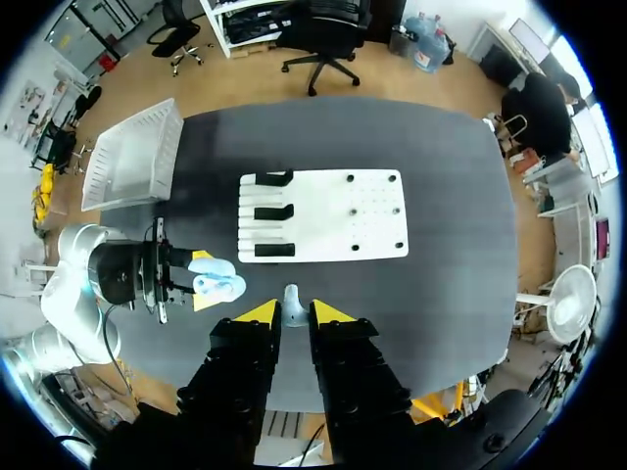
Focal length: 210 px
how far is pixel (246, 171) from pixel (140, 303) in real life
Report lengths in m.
0.397

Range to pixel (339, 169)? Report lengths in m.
0.359

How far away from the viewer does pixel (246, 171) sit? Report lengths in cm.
37.8

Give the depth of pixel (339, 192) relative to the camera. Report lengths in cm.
35.2

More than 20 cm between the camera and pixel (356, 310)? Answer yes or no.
yes

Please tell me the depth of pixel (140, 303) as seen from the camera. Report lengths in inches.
14.0

